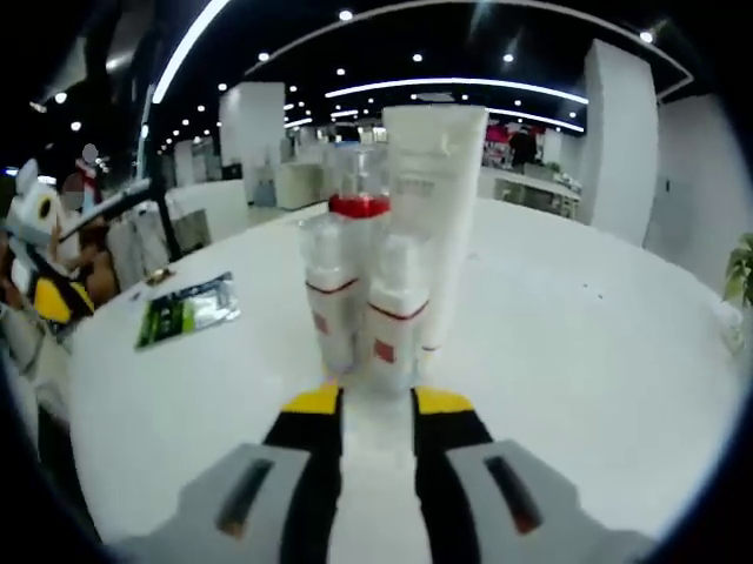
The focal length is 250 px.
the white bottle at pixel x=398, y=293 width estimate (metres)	0.032
